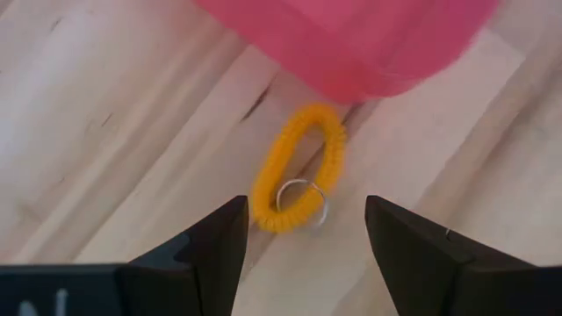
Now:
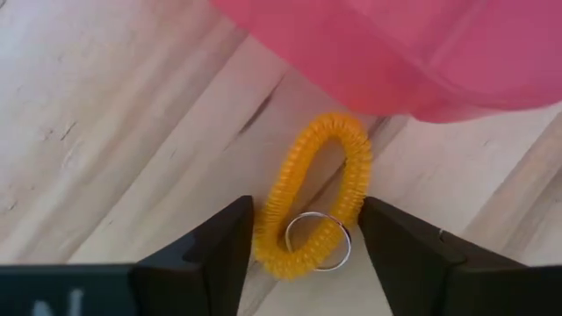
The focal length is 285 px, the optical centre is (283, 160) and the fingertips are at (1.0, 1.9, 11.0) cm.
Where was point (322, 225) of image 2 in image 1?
[306, 191]
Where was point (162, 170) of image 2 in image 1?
[180, 152]
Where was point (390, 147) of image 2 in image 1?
[364, 126]
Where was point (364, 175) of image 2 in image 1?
[340, 151]
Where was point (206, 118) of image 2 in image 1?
[217, 109]
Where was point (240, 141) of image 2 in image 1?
[242, 126]
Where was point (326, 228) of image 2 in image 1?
[309, 194]
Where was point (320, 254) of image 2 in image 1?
[304, 215]
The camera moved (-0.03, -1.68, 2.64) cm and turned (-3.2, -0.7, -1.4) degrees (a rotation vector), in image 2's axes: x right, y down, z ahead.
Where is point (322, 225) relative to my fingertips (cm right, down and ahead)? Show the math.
In image 1: (306, 191)
Lens distortion: small
With the camera's turn undone = (306, 191) rotated by (3.2, 0.7, 1.4) degrees = (309, 176)
Parallax in y = 176 - 225 = -49 px
Pixels from centre = 176 - 160 = 16 px
Depth = (focal length * move down - pixels from centre * move ahead) / parallax = (285 * (-1.68) - 16 * 2.64) / (-49) = (-478.8 - 42.24) / (-49) = -521.04 / (-49) = 10.6 cm
Right of the camera = (x - centre x) * depth / focal length = (322 - 283) * 10.6 / 285 = 1.5 cm
Down from the camera = (y - centre y) * depth / focal length = (225 - 160) * 10.6 / 285 = 2.4 cm
From the fingertips = (right, down, depth) - fingertips = (1.5, 2.4, 10.6) - (1.0, 1.9, 11.0) = (0.5, 0.5, -0.4) cm
Between the fingers? yes
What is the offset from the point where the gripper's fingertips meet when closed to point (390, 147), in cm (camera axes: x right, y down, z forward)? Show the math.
In image 1: (364, 126)
Lens distortion: small
With the camera's turn undone = (364, 126) rotated by (3.2, 0.7, 1.4) degrees = (369, 112)
Parallax in y = 112 - 147 = -35 px
Pixels from centre = 112 - 160 = -48 px
Depth = (focal length * move down - pixels from centre * move ahead) / parallax = (285 * (-1.68) - (-48) * 2.64) / (-35) = (-478.8 - (-126.72)) / (-35) = -352.08 / (-35) = 10.1 cm
Right of the camera = (x - centre x) * depth / focal length = (390 - 283) * 10.1 / 285 = 3.8 cm
Down from the camera = (y - centre y) * depth / focal length = (147 - 160) * 10.1 / 285 = -0.5 cm
From the fingertips = (right, down, depth) - fingertips = (3.8, -0.5, 10.1) - (1.0, 1.9, 11.0) = (2.8, -2.4, -0.9) cm
Between the fingers? no
